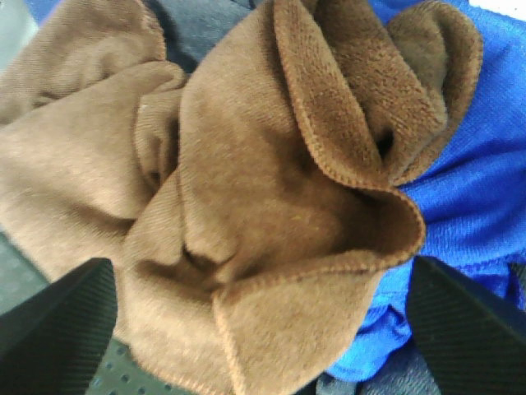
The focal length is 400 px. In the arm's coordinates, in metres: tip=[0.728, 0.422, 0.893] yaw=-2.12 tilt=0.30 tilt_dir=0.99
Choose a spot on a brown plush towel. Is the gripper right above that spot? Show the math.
Brown plush towel: at (246, 197)
Where the gripper would land: (292, 222)
Error right in the picture ~ -0.020 m
Error up in the picture ~ 0.006 m
Picture right, in the arm's axes = (cos(yaw), sin(yaw)) = (cos(-2.12), sin(-2.12)) = (-0.522, -0.853)
Picture up, in the arm's axes = (-sin(yaw), cos(yaw)) = (0.853, -0.522)
Move = error right * picture right + error up * picture up = -0.020 * (-0.522, -0.853) + 0.006 * (0.853, -0.522) = (0.016, 0.014) m
Target = tip + move = (0.728, 0.422) + (0.016, 0.014) = (0.744, 0.436) m
Length of the move = sqrt(0.016**2 + 0.014**2) = 0.021 m
Lined up (within 0.02 m)? 0.021 >= 0.02, so no
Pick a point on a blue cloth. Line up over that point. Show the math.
Blue cloth: at (477, 180)
Where the gripper would land: (292, 222)
Error right in the picture ~ 0.066 m
Error up in the picture ~ 0.018 m
Picture right, in the arm's axes = (cos(yaw), sin(yaw)) = (cos(-2.12), sin(-2.12)) = (-0.522, -0.853)
Picture up, in the arm's axes = (-sin(yaw), cos(yaw)) = (0.853, -0.522)
Move = error right * picture right + error up * picture up = 0.066 * (-0.522, -0.853) + 0.018 * (0.853, -0.522) = (-0.019, -0.066) m
Target = tip + move = (0.728, 0.422) + (-0.019, -0.066) = (0.709, 0.356) m
Length of the move = sqrt((-0.019)**2 + (-0.066)**2) = 0.069 m
Lined up before moving (within 0.02 m)? 0.069 >= 0.02, so no
